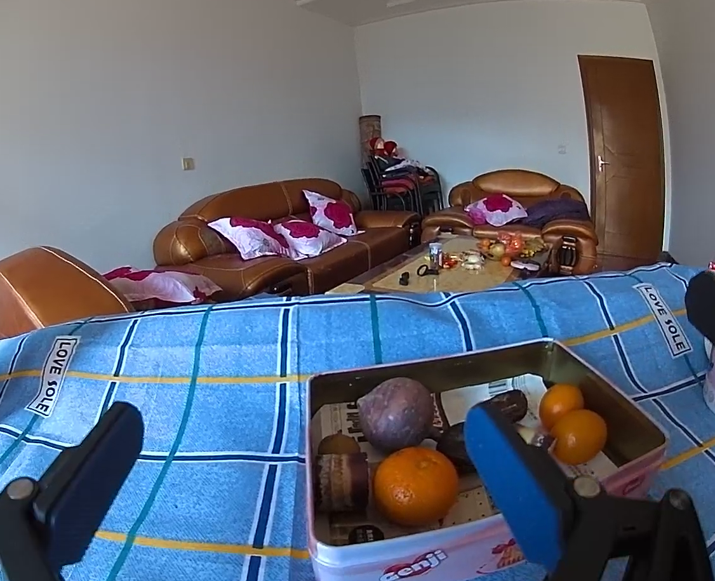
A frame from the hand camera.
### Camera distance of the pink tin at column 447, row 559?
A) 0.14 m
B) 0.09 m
A)

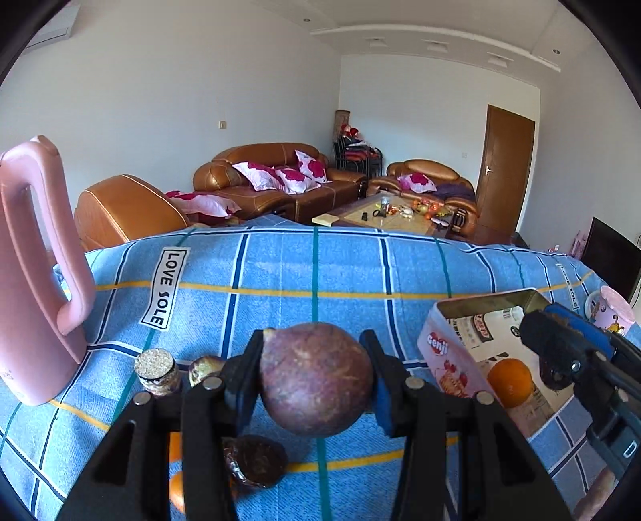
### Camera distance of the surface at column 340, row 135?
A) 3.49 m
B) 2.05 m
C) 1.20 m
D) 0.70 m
A)

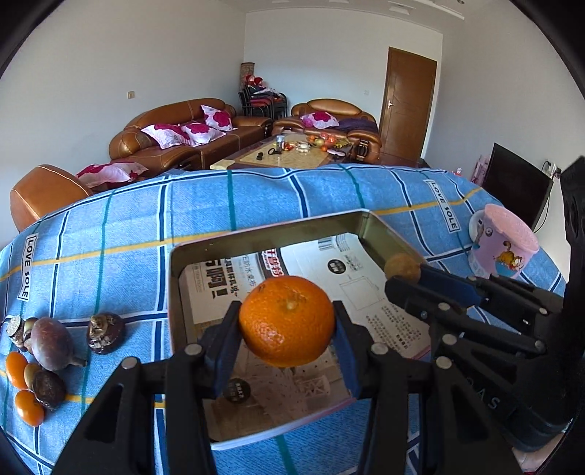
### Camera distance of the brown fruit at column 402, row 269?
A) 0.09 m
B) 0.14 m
B)

